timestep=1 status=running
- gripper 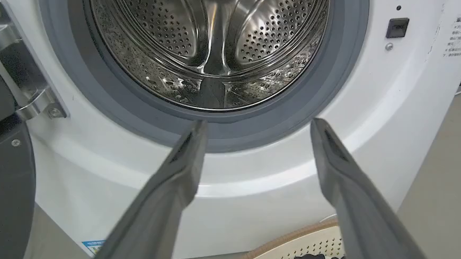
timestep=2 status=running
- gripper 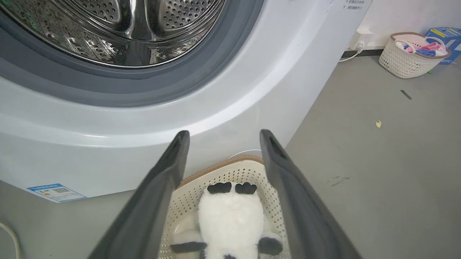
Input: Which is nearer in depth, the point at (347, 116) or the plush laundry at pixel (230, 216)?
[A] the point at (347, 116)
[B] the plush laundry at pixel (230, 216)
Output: B
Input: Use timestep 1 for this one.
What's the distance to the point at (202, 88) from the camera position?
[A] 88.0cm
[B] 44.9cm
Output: B
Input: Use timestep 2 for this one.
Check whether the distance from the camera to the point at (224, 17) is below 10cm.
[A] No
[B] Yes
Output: A
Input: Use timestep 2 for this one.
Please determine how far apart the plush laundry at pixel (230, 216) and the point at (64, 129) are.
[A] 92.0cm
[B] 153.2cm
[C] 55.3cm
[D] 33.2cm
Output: D
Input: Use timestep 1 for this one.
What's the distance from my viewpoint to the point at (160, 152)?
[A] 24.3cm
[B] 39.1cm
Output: B
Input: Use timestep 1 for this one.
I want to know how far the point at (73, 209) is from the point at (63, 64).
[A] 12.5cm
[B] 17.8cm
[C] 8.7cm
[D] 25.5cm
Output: D
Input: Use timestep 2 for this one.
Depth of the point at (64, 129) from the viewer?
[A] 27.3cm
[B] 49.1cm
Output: A
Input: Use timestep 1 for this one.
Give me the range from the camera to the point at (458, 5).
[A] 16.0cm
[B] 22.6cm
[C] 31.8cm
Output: B
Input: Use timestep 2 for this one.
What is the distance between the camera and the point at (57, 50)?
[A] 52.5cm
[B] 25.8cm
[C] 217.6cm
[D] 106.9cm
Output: B
